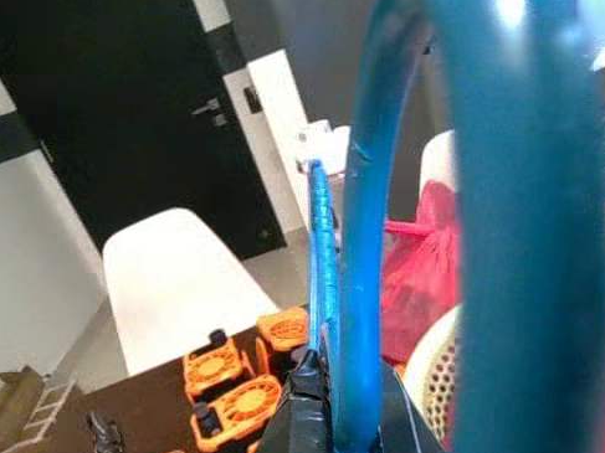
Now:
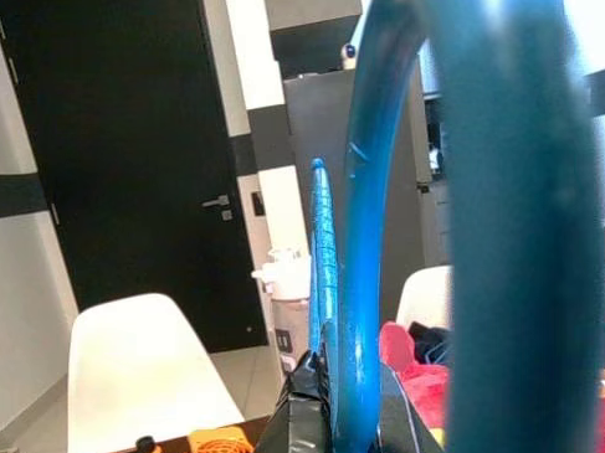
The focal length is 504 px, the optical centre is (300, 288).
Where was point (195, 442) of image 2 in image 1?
[265, 326]
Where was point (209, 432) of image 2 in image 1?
[275, 316]
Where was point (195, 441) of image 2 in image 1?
[265, 325]
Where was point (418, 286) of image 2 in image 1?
[434, 152]
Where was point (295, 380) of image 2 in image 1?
on the gripper
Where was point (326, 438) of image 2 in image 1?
on the gripper
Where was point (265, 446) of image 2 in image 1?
on the gripper
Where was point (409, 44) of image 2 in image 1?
on the gripper
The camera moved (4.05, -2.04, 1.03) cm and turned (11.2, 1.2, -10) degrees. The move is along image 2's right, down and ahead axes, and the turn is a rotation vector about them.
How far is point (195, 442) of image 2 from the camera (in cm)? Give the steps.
In image 1: (265, 326)
Lens distortion: small
Corrected for the turn = (265, 326) rotated by (-11.2, -1.2, 10) degrees = (238, 420)
Disparity in x = 238 − 195 = 43 px
Pixels from centre = 238 − 300 = -62 px
Depth = (focal length × move right − pixels from centre × move ahead) ÷ disparity = (504 × 4.05 − (-62) × 1.03) ÷ 43 = (2041.2 − (-63.86)) ÷ 43 = 2105.06 ÷ 43 = 49.0 cm
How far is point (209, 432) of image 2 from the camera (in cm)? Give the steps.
In image 1: (275, 316)
Lens distortion: small
Corrected for the turn = (275, 316) rotated by (-11.2, -1.2, 10) degrees = (250, 411)
Disparity in x = 250 − 209 = 41 px
Pixels from centre = 250 − 300 = -50 px
Depth = (focal length × move right − pixels from centre × move ahead) ÷ disparity = (504 × 4.05 − (-50) × 1.03) ÷ 41 = (2041.2 − (-51.5)) ÷ 41 = 2092.7 ÷ 41 = 51.0 cm
